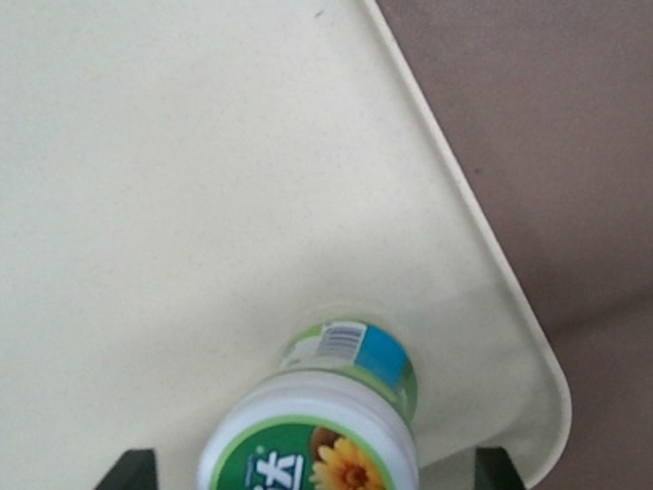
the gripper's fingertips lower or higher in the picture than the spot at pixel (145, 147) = lower
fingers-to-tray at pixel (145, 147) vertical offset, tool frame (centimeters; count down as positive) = -8.0
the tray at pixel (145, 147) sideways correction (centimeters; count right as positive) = -6.8
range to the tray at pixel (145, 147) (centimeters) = 22.2
